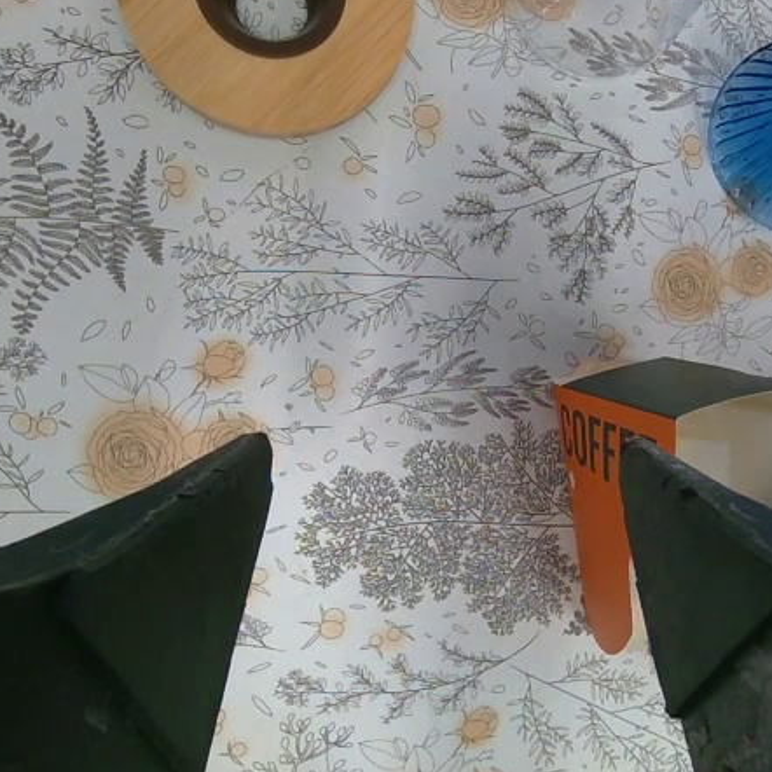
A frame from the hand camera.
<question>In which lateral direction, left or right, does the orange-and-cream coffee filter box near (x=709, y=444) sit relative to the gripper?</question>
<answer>Right</answer>
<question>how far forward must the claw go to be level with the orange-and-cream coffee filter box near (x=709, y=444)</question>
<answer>About 4.5 centimeters</answer>
